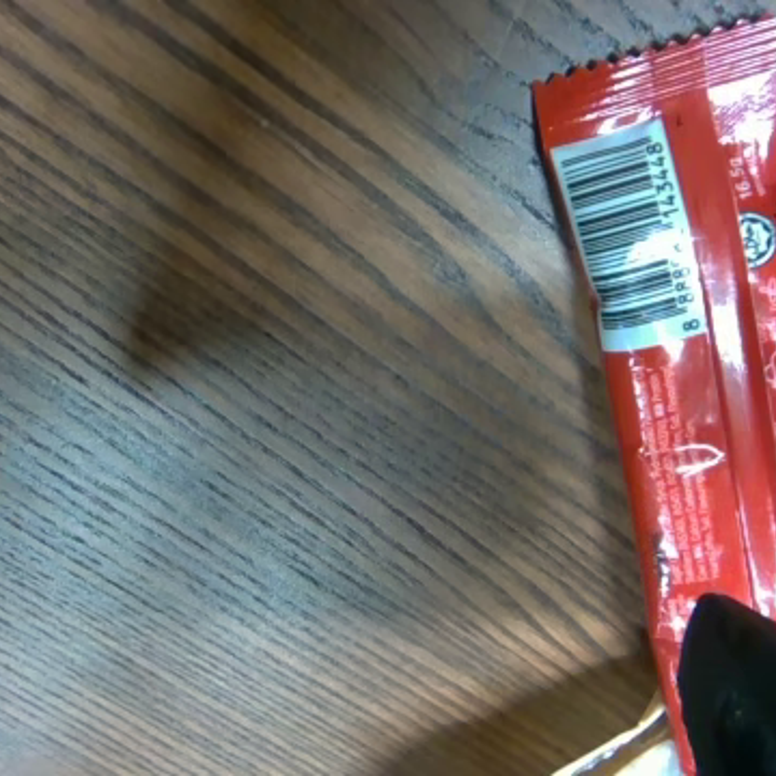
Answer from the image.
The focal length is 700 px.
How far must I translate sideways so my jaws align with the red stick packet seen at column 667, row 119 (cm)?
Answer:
5.5 cm right
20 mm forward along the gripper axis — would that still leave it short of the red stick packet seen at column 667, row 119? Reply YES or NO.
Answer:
YES
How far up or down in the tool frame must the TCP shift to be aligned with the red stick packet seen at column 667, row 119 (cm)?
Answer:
6.3 cm up
